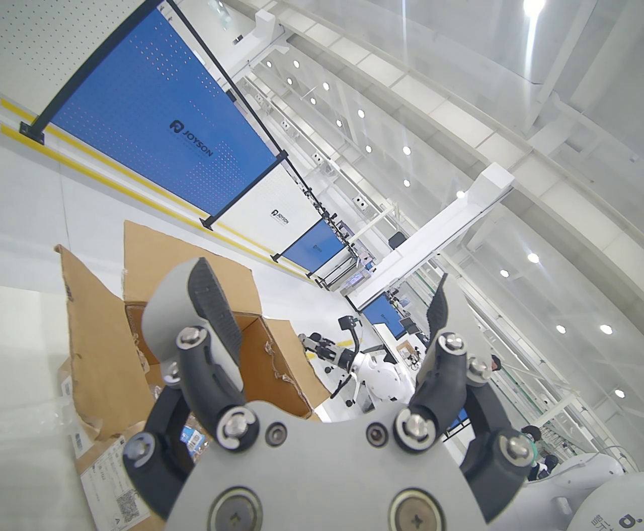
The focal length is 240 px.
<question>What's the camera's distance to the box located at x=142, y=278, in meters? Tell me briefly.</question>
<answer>The depth is 0.32 m.</answer>
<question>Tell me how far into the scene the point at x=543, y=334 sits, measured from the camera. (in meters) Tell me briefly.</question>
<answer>About 8.34 m.</answer>
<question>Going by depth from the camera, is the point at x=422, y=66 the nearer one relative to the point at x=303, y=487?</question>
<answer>No</answer>
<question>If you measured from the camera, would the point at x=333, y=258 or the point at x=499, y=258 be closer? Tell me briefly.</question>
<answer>It looks like the point at x=333, y=258 is nearer.</answer>
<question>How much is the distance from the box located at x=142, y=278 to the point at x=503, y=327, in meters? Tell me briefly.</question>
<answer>Around 11.05 m, point to point.</answer>
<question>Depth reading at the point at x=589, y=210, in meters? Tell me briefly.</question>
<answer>It's roughly 5.51 m from the lens.</answer>
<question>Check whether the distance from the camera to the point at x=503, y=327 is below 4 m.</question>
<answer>No</answer>
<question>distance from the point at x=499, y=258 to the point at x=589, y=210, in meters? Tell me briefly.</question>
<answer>Roughly 3.46 m in a straight line.</answer>
